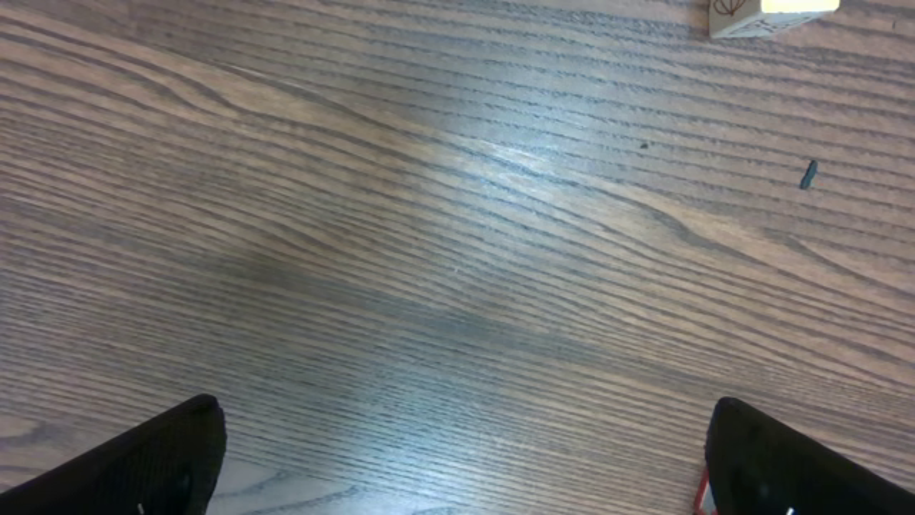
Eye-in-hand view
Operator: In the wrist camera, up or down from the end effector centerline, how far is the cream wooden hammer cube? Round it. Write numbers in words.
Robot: Up: eight centimetres.
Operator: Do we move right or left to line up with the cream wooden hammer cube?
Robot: Right.
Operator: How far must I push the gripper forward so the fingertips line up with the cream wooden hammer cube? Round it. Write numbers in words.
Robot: Twelve centimetres.
